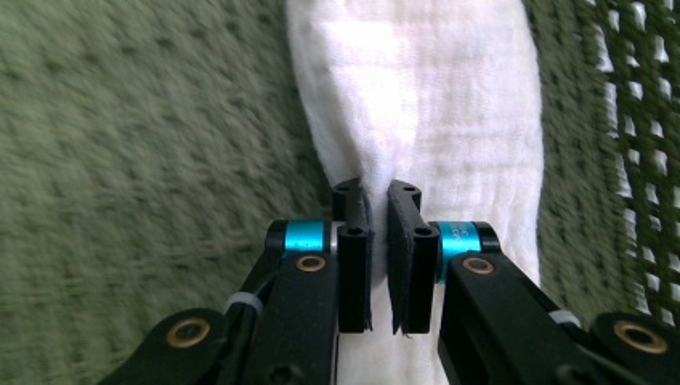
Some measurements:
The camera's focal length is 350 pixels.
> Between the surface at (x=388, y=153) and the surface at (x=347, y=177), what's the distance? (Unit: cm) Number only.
1.3
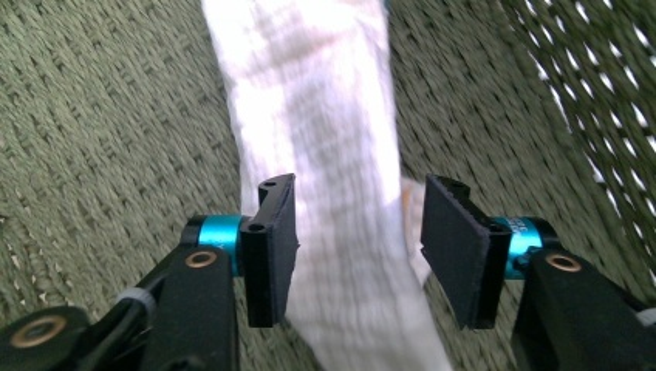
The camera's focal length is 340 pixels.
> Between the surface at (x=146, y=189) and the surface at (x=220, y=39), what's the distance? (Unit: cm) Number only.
7.9
